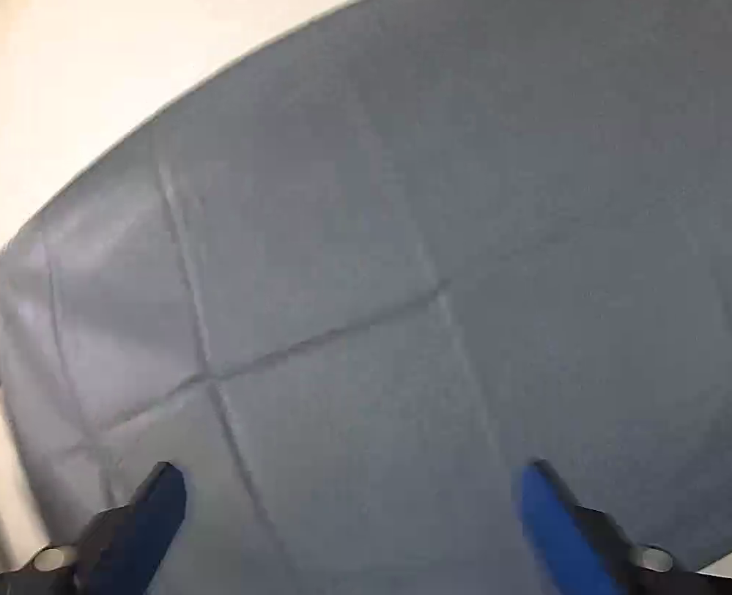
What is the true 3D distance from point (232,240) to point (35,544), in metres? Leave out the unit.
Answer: 0.535
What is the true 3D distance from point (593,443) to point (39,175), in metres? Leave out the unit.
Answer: 0.708
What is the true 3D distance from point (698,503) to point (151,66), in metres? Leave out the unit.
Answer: 0.712
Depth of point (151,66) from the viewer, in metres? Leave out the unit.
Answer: 0.449
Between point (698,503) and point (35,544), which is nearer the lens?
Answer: point (698,503)
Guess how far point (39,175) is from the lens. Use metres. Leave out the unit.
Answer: 0.489
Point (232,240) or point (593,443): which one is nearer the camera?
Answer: point (593,443)
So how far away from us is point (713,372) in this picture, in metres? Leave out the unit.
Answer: 0.271
